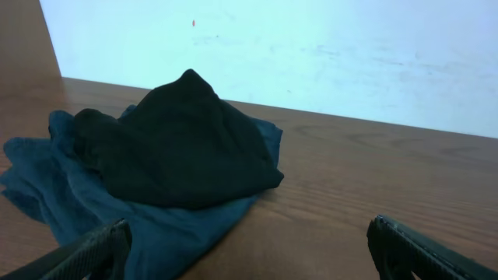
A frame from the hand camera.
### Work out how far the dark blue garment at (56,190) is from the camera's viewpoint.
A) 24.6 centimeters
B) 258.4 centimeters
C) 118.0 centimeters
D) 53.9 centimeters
A

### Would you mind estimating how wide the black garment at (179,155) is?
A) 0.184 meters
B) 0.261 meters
A

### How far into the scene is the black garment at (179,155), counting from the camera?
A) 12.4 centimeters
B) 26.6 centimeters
B

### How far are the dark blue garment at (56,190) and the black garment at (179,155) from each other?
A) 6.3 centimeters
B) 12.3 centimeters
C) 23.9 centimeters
B

